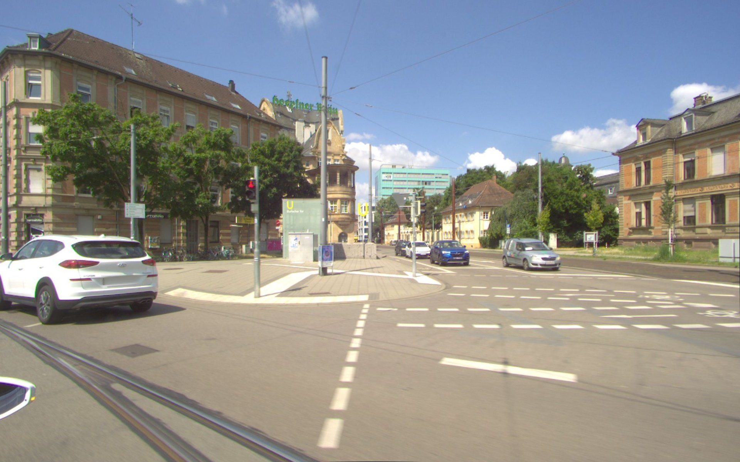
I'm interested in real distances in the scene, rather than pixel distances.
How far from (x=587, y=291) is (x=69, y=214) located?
36.4 m

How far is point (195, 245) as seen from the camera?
39.6 meters

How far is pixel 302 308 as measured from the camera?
9023 millimetres

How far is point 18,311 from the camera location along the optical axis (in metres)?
8.40

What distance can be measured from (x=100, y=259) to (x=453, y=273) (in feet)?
47.6

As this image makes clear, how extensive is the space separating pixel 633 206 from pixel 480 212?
28218mm

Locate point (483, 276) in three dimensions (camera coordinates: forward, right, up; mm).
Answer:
(16717, 4978, -1644)

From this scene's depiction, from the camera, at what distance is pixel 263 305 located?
9.52 metres

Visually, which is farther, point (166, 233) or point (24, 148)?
point (166, 233)

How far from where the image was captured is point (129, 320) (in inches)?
295

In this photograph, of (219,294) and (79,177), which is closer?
(219,294)

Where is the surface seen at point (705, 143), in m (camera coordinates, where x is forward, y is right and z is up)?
(34.69, 30.67, 8.33)

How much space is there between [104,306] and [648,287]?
14463mm

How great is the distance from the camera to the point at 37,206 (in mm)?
29395

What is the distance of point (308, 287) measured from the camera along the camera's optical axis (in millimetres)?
12471

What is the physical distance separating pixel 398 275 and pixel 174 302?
376 inches

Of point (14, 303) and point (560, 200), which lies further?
point (560, 200)

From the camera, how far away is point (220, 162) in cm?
3451

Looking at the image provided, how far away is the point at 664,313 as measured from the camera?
7811mm

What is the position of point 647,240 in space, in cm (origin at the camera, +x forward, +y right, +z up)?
(3964, 2901, -19)

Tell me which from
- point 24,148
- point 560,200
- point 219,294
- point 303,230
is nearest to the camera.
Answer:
point 219,294

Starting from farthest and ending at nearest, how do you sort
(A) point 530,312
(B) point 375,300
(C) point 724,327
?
(B) point 375,300 → (A) point 530,312 → (C) point 724,327

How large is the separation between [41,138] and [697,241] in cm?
5432
